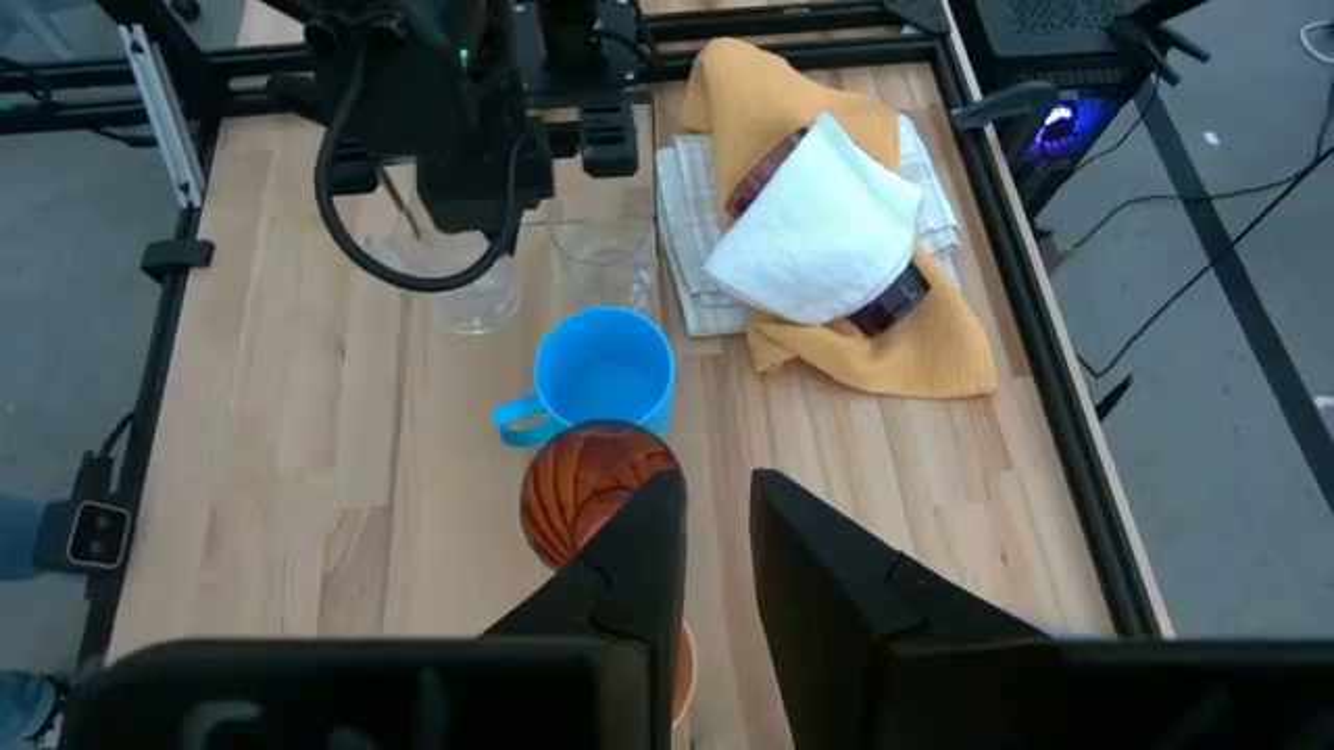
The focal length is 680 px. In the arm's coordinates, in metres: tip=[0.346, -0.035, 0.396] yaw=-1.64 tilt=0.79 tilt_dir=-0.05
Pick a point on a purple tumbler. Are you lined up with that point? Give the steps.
Purple tumbler: pixel (884, 303)
Spot straight below the gripper: (688, 645)
Error right in the image ~ 0.153 m
Error up in the image ~ 0.238 m
Image right, in the arm's axes = (cos(yaw), sin(yaw)) = (cos(-1.64), sin(-1.64)) = (-0.069, -0.998)
Image up, in the arm's axes = (-sin(yaw), cos(yaw)) = (0.998, -0.069)
Move = error right * image right + error up * image up = 0.153 * (-0.069, -0.998) + 0.238 * (0.998, -0.069) = (0.227, -0.169) m
New position = tip + move = (0.346, -0.035) + (0.227, -0.169) = (0.573, -0.204) m
Distance to move = sqrt(0.227**2 + (-0.169)**2) = 0.283 m
Lined up (within 0.02 m)? 0.283 >= 0.02, so no
